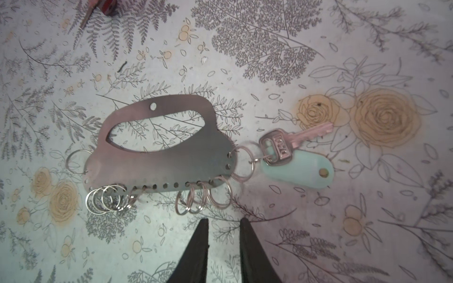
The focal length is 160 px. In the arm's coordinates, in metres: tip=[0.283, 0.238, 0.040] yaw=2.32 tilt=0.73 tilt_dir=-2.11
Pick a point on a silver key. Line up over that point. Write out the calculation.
Silver key: pixel (283, 142)
Where the gripper would land: (231, 216)
Offset right in the picture ≈ 0.042 m
Offset up in the picture ≈ 0.052 m
Picture right, in the arm's axes = (cos(yaw), sin(yaw)) = (cos(2.32), sin(2.32)) = (-0.681, 0.732)
Picture up, in the arm's axes = (-sin(yaw), cos(yaw)) = (-0.732, -0.681)
Move = offset right * picture right + offset up * picture up = 0.042 * (-0.681, 0.732) + 0.052 * (-0.732, -0.681) = (-0.067, -0.005) m
Goal = tip + move = (0.283, 0.238) + (-0.067, -0.005) = (0.216, 0.233) m
Length of the move = sqrt((-0.067)^2 + (-0.005)^2) = 0.067 m
Lined up already (within 0.02 m)? 0.067 >= 0.02, so no
